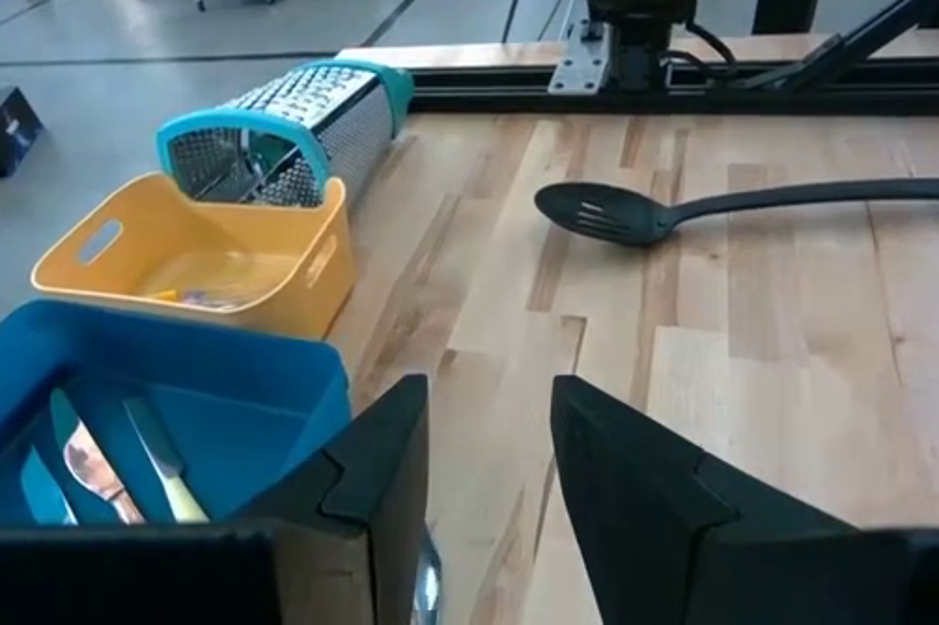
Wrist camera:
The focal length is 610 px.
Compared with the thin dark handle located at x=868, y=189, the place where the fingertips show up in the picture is lower.
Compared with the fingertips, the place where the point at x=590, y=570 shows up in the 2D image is lower.
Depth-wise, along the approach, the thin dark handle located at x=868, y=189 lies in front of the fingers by 328 mm.
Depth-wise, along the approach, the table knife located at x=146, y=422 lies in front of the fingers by 244 mm.
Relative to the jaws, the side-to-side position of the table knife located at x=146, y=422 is 201 mm left.
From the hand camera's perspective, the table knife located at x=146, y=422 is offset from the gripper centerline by 158 mm down.
